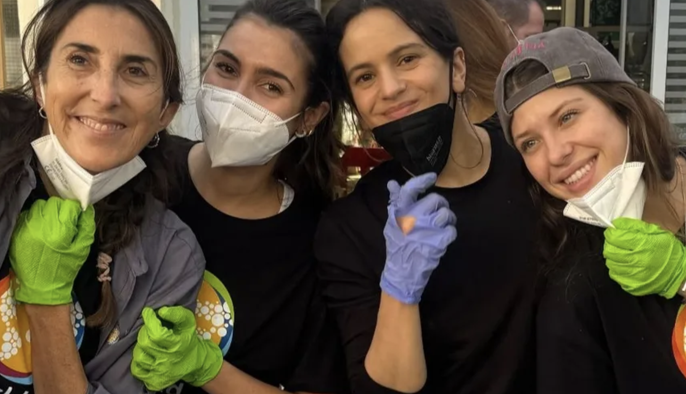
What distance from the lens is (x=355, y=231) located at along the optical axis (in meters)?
2.02

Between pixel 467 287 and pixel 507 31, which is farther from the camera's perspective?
pixel 507 31

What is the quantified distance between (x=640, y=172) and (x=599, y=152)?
0.33 ft

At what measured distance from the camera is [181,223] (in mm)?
1954

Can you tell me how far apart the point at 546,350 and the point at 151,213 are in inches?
41.4

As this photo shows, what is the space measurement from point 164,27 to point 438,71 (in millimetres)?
712

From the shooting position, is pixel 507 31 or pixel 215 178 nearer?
pixel 215 178

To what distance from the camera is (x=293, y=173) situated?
7.45ft

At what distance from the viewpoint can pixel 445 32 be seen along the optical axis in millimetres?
1989

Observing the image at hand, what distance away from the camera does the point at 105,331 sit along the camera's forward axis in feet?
5.91

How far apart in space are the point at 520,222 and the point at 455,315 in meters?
0.31

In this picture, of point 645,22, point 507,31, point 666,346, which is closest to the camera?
point 666,346

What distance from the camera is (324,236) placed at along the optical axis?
2.06 m

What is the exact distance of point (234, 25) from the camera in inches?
85.0

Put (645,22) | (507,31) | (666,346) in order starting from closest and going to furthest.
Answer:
1. (666,346)
2. (507,31)
3. (645,22)

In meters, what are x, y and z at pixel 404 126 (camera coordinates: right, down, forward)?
(0.16, -0.18, 1.89)

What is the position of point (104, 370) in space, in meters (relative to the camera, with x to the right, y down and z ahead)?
(-0.57, 0.42, 1.78)

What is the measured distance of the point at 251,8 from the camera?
219 cm

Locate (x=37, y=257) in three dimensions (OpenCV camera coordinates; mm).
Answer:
(-674, 134, 1658)

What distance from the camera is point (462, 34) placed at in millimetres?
2624

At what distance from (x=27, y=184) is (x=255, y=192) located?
67 cm

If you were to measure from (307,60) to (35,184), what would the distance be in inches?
31.4

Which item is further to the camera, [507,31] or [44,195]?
[507,31]
